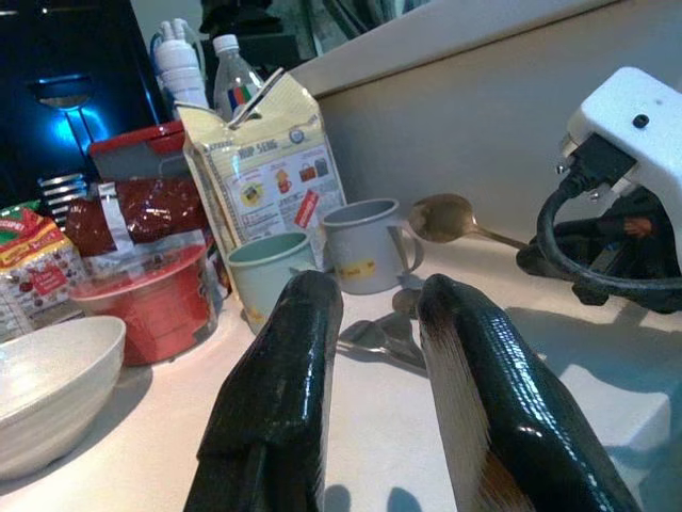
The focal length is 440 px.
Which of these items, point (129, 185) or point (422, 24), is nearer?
point (422, 24)

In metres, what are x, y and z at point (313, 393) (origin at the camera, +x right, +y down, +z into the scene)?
(-0.004, 0.020, 0.062)

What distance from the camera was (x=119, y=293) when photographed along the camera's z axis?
1.239 ft

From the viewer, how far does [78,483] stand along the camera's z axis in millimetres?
277

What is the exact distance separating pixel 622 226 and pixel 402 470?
0.527ft

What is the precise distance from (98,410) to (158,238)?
8.59 inches

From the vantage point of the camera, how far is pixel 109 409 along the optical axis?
35.4 centimetres

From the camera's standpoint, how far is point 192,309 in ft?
1.373

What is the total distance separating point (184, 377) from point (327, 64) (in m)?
0.339

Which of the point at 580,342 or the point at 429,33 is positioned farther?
the point at 429,33

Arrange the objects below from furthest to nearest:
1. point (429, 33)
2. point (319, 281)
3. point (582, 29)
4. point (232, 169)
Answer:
1. point (232, 169)
2. point (429, 33)
3. point (582, 29)
4. point (319, 281)

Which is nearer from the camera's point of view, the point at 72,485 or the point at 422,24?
the point at 72,485

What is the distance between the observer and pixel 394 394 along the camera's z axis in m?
0.285

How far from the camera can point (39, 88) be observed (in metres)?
0.543

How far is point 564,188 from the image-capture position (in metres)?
0.171

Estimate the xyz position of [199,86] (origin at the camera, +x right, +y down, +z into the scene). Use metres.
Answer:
(-0.214, -0.252, 0.639)

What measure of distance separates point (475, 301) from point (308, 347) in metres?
0.032

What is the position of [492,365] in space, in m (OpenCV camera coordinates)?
(0.023, 0.017, 0.066)

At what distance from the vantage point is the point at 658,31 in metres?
0.236

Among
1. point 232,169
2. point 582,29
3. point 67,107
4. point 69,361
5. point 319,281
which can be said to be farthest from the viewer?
point 67,107

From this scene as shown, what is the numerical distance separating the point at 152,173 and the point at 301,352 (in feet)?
1.788

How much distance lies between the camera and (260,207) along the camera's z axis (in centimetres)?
45.5
